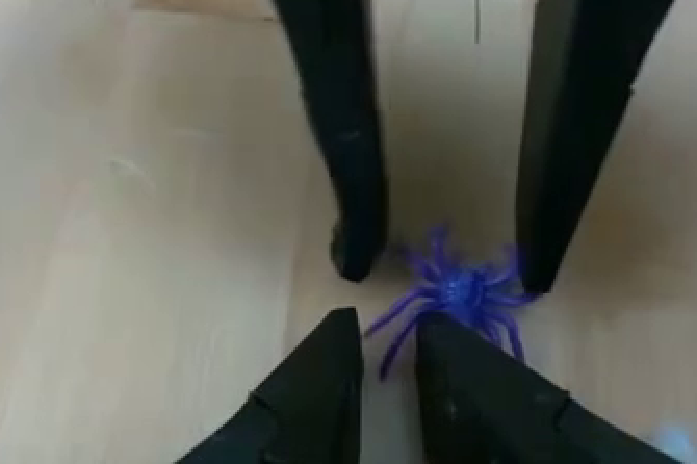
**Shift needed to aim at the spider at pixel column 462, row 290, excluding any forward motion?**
right: 1.3 cm, up: 0.5 cm

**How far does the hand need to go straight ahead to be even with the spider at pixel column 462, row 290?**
0.9 cm

